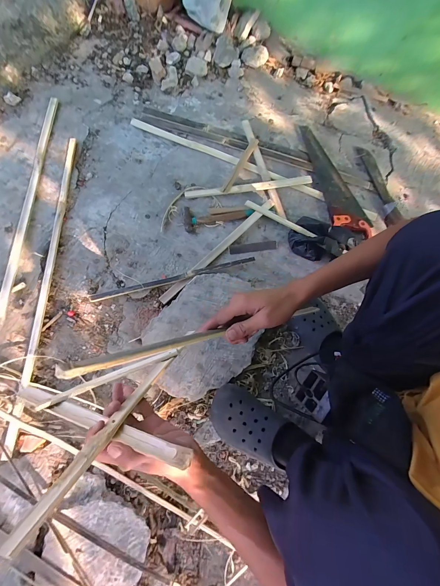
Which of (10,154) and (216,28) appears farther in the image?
(216,28)

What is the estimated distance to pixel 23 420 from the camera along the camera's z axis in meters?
0.597

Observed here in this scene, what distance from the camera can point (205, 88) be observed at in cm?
102.3

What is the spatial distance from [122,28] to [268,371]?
1435 millimetres

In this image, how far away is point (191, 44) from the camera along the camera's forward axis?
3.464ft

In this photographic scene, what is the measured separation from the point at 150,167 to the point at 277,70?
69.6 cm

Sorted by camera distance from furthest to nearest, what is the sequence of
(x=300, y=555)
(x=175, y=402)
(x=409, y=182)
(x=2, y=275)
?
(x=409, y=182), (x=2, y=275), (x=175, y=402), (x=300, y=555)

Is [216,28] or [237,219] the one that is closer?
[237,219]

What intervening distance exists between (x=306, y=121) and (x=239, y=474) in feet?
3.860

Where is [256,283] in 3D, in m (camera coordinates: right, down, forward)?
(0.104, -0.027, 0.754)

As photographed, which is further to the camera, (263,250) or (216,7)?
(216,7)

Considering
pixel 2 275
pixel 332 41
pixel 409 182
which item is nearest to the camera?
pixel 2 275

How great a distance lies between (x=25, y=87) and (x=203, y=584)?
1.529 metres

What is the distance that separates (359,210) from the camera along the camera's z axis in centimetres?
84.8

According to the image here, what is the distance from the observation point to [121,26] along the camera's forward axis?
1.073m

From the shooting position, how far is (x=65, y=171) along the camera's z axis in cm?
83.8

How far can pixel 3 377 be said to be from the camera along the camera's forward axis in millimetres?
636

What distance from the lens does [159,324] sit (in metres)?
0.643

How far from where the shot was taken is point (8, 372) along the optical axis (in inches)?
25.06

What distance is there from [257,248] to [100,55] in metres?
1.003

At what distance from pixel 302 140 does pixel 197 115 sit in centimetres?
39.7

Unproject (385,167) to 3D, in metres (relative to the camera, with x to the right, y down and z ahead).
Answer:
(0.591, -0.449, 0.941)

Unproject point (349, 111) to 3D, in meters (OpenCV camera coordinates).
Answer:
(0.504, -0.709, 1.029)
